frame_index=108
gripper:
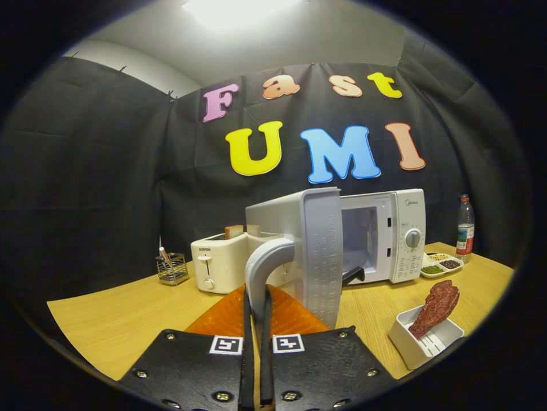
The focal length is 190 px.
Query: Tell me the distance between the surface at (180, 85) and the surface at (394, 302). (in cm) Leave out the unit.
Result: 275
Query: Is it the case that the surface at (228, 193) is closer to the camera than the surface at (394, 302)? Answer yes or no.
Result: no
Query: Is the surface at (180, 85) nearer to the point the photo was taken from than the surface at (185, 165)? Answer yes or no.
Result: no
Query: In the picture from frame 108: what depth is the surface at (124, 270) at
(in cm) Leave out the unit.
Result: 63
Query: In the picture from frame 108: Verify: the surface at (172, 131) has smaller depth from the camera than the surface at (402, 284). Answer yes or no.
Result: no
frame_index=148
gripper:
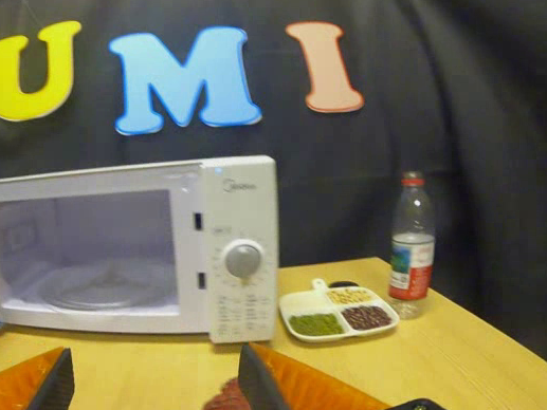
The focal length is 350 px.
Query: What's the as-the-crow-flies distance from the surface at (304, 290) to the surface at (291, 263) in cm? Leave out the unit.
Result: 24
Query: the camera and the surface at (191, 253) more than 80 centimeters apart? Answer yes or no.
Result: no
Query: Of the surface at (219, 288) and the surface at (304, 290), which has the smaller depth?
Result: surface at (219, 288)
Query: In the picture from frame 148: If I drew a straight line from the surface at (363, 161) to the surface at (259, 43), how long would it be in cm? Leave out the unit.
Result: 41
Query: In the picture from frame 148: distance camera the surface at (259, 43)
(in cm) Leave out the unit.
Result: 79
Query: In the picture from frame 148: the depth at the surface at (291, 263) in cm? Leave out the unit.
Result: 80
